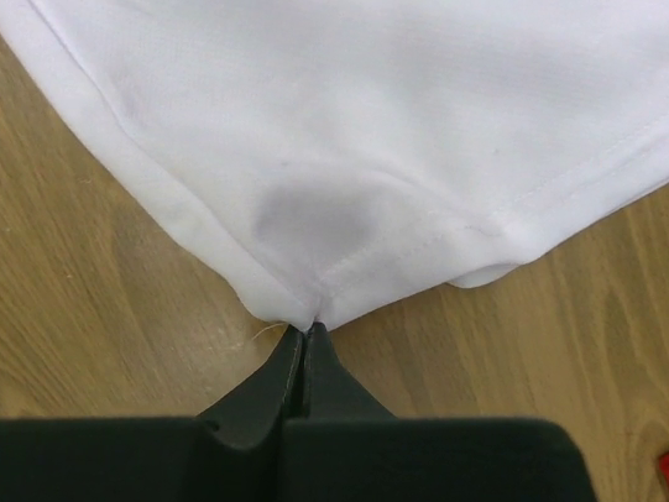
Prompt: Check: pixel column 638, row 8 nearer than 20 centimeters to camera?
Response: yes

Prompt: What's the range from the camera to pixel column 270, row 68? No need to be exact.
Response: 14 centimeters

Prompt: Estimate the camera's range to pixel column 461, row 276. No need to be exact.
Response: 16 centimeters

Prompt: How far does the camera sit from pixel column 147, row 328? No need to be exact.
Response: 16 centimeters

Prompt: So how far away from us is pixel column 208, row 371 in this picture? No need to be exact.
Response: 17 centimeters

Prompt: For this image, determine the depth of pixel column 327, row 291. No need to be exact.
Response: 16 centimeters

